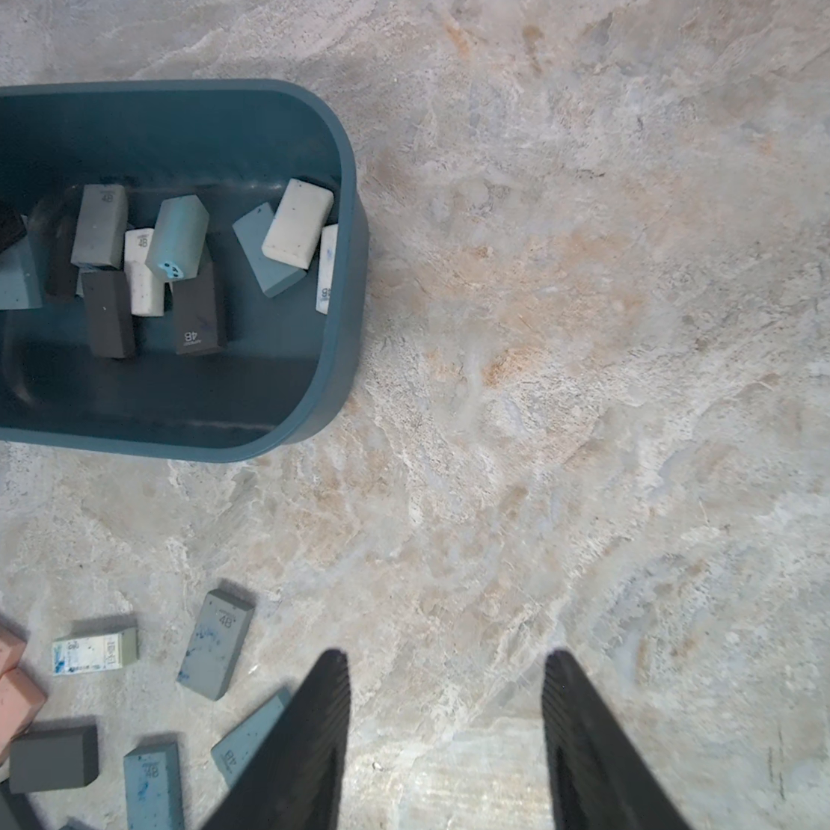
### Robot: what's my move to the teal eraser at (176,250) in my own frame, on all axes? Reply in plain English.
Estimate: 14.4 cm left, 3.2 cm up and 20.1 cm forward.

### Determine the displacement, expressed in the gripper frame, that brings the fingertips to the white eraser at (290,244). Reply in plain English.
Move 8.7 cm left, 3.4 cm up and 20.8 cm forward.

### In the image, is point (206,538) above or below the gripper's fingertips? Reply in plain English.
In the image, point (206,538) is above the gripper's fingertips.

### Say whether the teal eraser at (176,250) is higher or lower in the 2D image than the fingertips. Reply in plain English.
The teal eraser at (176,250) is higher in the 2D image.

